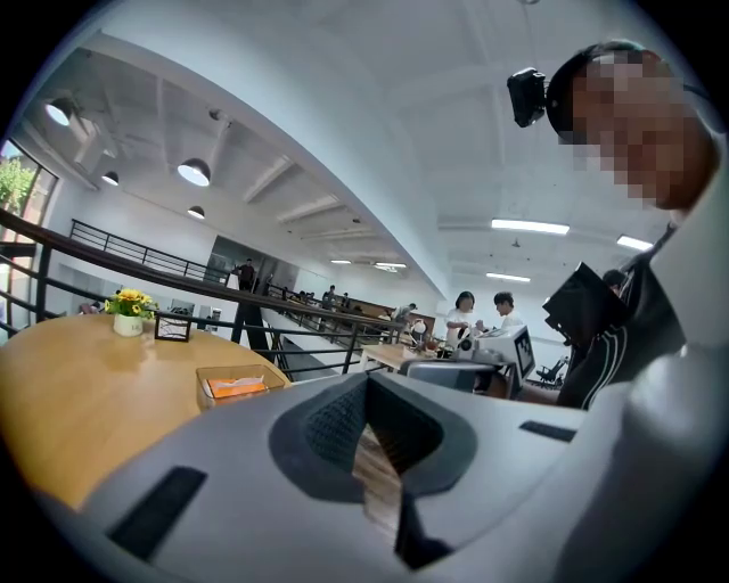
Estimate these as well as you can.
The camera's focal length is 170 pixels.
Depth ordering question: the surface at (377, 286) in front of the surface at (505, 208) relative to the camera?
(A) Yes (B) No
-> (B)
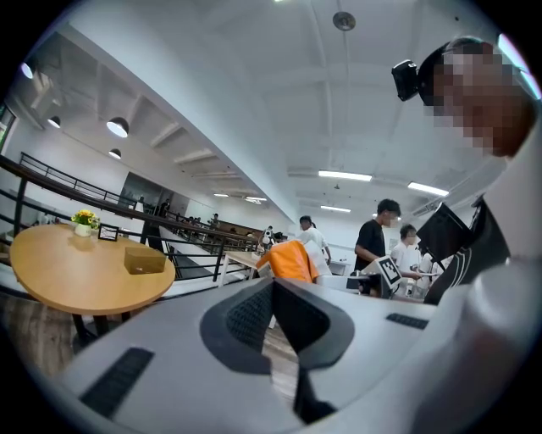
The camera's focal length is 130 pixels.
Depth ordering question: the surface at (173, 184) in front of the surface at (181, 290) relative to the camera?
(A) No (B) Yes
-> (A)
